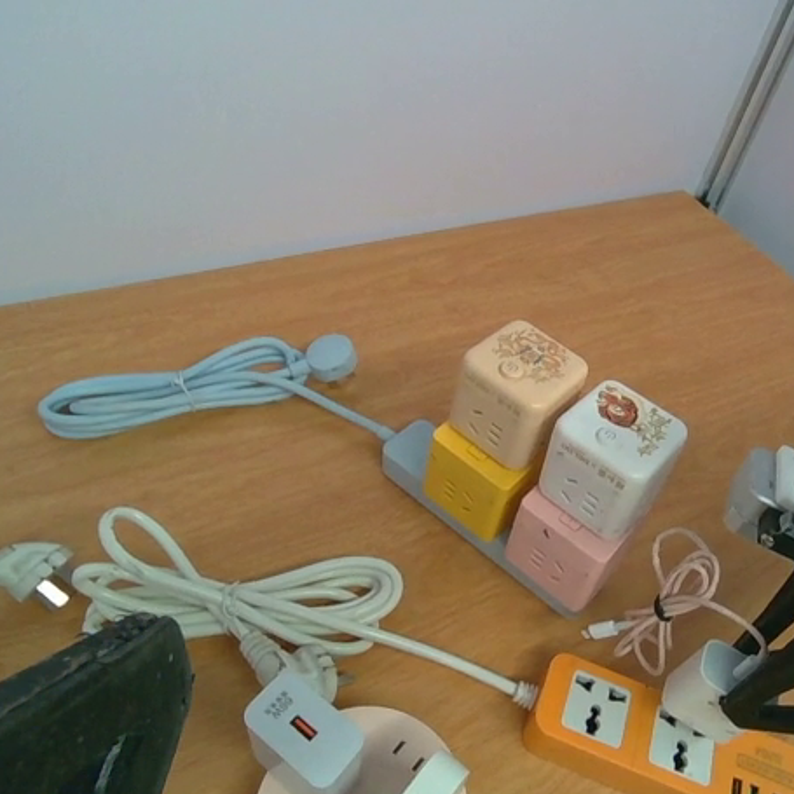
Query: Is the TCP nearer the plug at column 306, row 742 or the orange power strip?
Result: The plug is nearer.
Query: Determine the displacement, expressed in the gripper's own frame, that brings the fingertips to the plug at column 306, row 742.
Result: Go 8.5 cm left, 17.9 cm down and 12.6 cm forward.
